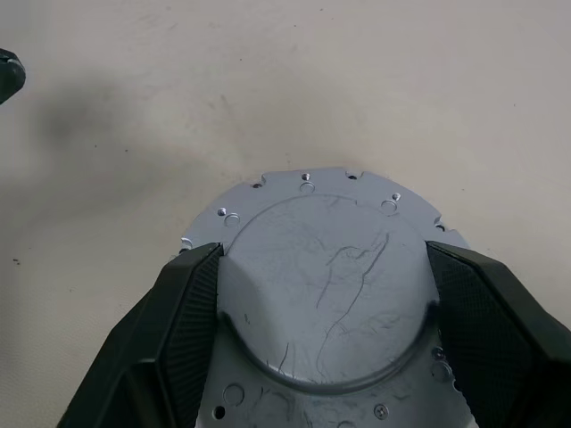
What is the depth value of the spot at pixel column 302, row 308?
A) 9 cm
B) 5 cm
-> A
Tell me the distance from the viewpoint to the round silver-grey metal lid at column 326, row 267.
A) 5 cm
B) 9 cm
-> B
What depth does the camera see the spot at pixel column 388, row 168 at?
A) 15 cm
B) 25 cm
C) 10 cm
-> A
dist the spot at pixel column 202, row 75 to the round silver-grey metal lid at column 326, row 267?
A) 103 cm
B) 27 cm
C) 53 cm
D) 14 cm
-> D
